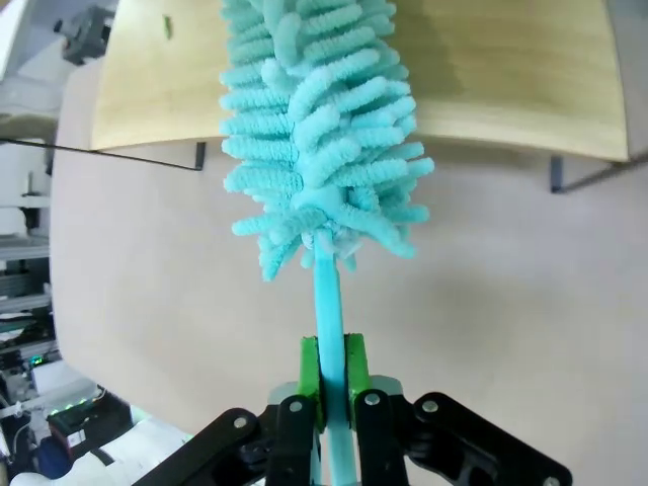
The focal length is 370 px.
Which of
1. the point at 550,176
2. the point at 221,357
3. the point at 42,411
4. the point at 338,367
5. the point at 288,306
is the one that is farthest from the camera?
the point at 42,411

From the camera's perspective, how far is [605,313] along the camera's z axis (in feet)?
0.90

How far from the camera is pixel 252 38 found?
121 mm

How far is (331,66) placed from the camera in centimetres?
10.7

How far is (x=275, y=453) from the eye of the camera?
86 millimetres

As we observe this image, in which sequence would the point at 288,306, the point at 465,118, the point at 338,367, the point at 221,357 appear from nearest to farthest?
1. the point at 338,367
2. the point at 465,118
3. the point at 288,306
4. the point at 221,357

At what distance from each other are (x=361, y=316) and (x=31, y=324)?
2233 mm

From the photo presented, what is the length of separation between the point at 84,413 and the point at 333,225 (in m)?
2.35

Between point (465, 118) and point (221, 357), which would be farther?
point (221, 357)

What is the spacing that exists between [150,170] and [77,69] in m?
0.35

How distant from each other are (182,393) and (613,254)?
21.98 inches

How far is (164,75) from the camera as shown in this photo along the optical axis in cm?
24.0

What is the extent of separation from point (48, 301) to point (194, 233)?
6.351 ft

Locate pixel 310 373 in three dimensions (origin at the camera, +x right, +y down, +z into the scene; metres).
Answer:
(-0.005, 0.041, 0.118)

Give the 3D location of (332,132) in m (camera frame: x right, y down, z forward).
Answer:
(0.003, -0.037, 0.109)

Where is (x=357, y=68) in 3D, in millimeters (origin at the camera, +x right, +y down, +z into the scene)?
(11, -59, 109)

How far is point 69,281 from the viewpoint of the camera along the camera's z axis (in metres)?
0.57

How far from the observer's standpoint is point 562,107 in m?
0.15

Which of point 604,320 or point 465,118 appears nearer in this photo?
point 465,118

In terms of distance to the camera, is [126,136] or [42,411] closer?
[126,136]

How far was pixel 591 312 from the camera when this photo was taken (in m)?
0.28

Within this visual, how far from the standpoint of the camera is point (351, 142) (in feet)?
0.34

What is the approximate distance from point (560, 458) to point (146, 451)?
27.59 inches
